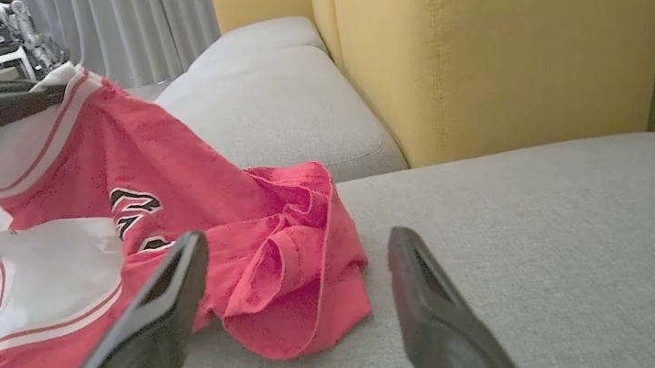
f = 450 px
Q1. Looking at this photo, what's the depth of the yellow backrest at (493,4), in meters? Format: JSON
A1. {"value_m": 0.541}

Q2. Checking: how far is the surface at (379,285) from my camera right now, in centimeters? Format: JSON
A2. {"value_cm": 31.1}

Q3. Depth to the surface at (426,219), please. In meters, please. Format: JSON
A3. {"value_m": 0.381}

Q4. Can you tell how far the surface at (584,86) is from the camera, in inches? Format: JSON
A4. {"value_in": 23.1}

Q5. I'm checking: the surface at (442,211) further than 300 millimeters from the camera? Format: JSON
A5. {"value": true}

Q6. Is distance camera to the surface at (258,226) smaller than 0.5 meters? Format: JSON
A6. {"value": true}

